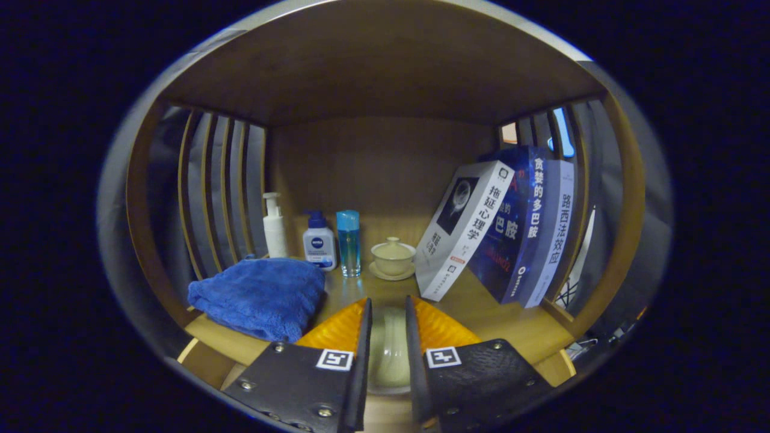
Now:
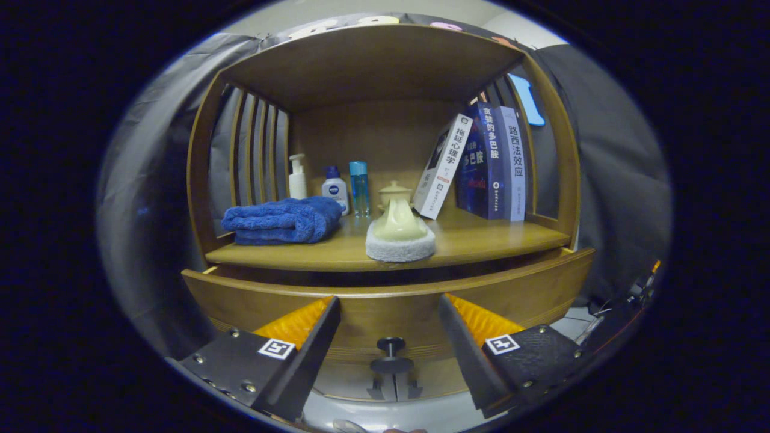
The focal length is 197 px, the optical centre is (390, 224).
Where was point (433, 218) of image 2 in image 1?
[436, 300]
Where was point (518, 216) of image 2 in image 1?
[534, 303]
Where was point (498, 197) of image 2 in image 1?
[519, 283]
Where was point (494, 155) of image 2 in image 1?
[532, 233]
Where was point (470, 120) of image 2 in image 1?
[511, 173]
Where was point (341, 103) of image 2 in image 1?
[334, 115]
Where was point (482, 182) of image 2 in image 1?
[506, 263]
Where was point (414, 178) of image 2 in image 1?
[418, 227]
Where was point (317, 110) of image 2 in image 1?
[303, 124]
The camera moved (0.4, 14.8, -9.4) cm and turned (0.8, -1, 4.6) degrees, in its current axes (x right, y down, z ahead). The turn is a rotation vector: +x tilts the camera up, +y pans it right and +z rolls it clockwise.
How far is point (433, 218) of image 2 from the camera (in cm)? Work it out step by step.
Match in image 1: (436, 300)
Lens distortion: too large to triangulate
Depth ≈ 36.9 cm
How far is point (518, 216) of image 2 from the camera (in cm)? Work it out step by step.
Match in image 1: (534, 303)
Lens distortion: too large to triangulate
Depth ≈ 31.0 cm
